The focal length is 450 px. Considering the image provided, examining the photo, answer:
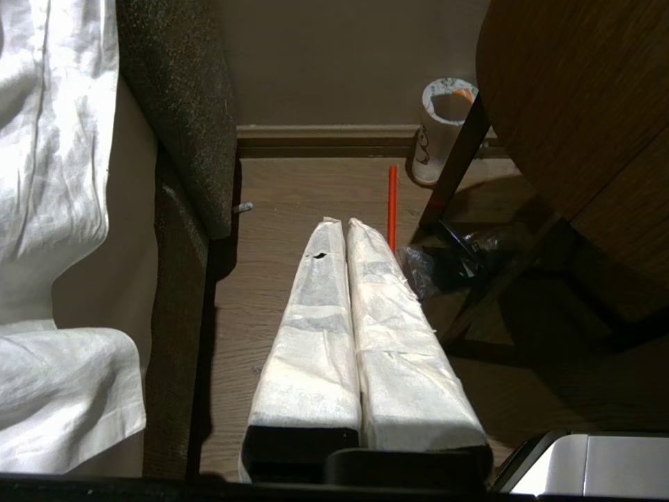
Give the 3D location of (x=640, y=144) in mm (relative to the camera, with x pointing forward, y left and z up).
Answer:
(254, -165, 58)

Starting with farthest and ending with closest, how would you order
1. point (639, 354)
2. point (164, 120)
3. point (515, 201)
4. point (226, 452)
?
point (515, 201)
point (639, 354)
point (226, 452)
point (164, 120)

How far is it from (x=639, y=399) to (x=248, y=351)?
605 mm

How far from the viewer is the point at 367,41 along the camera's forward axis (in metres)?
0.679

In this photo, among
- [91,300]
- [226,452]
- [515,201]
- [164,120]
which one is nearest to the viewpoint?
[91,300]

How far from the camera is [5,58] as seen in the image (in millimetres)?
208

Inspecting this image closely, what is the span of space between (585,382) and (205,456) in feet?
1.942

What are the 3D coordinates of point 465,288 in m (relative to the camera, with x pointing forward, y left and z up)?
(0.779, -0.220, -0.064)

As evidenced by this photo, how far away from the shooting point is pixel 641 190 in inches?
10.62

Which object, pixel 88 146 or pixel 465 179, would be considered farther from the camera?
pixel 465 179

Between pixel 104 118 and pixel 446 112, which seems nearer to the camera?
pixel 104 118

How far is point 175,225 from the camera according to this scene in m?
0.490

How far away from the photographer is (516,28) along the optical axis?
12.26 inches

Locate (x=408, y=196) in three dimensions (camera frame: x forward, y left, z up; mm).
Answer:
(876, -138, 103)

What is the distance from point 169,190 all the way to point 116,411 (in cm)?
32.0

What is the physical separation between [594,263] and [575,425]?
0.276 metres

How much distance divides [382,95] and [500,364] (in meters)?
0.486

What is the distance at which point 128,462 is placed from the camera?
30.2 centimetres

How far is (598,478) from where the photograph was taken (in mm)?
425

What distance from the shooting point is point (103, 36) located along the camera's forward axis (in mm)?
239

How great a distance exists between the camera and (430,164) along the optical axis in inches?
32.89

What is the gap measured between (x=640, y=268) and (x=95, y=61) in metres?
0.361

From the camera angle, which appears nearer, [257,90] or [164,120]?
[164,120]
